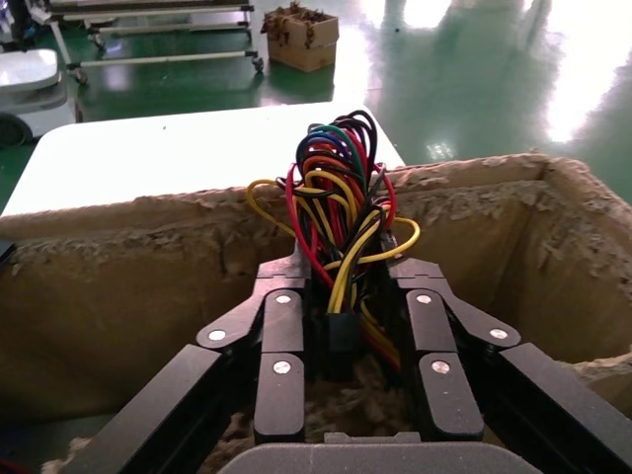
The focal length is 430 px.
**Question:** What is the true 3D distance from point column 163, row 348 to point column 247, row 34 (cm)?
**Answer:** Best guess: 347.0 cm.

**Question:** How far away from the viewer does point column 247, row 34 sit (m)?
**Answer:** 3.254 m, roughly.

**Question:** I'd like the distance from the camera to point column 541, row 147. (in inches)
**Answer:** About 88.6 in from the camera.

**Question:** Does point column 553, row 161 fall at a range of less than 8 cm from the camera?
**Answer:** No.

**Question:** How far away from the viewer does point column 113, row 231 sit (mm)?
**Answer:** 163 mm.

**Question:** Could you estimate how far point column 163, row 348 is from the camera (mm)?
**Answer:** Roughly 199 mm.

